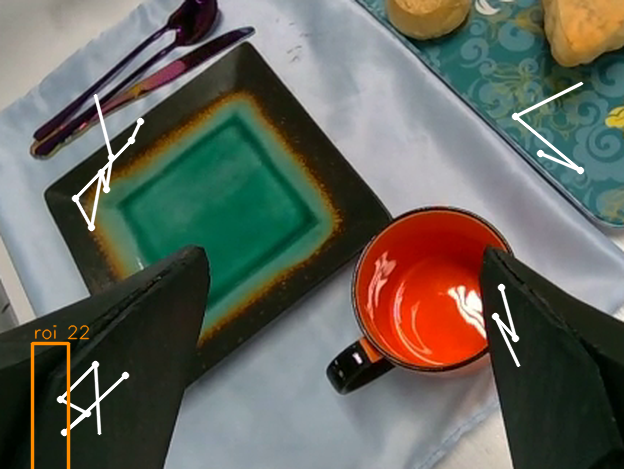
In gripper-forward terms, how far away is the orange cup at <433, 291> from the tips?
10.3 centimeters
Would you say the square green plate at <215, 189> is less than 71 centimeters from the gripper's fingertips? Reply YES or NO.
YES
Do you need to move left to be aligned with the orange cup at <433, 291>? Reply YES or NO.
NO
